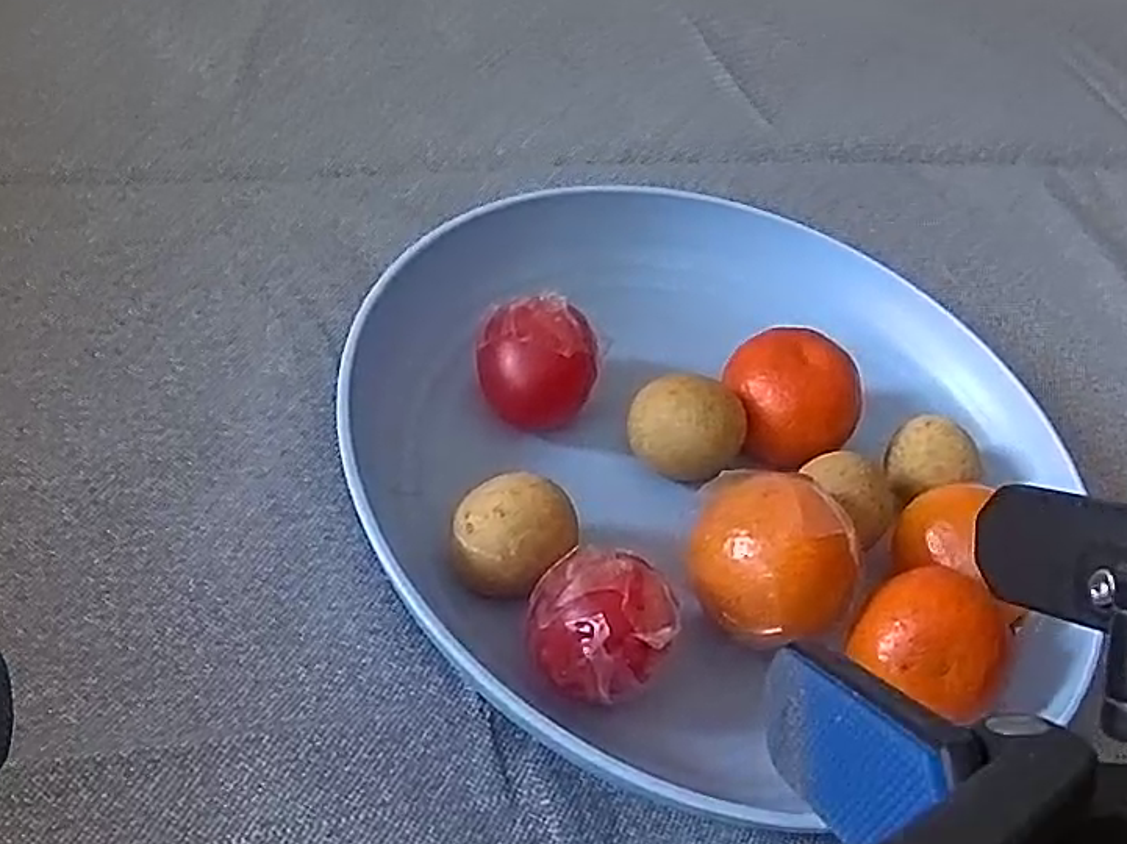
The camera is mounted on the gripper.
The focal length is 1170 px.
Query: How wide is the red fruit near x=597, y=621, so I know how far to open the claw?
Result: 3.0 centimetres.
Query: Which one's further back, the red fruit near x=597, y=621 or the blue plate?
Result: The blue plate.
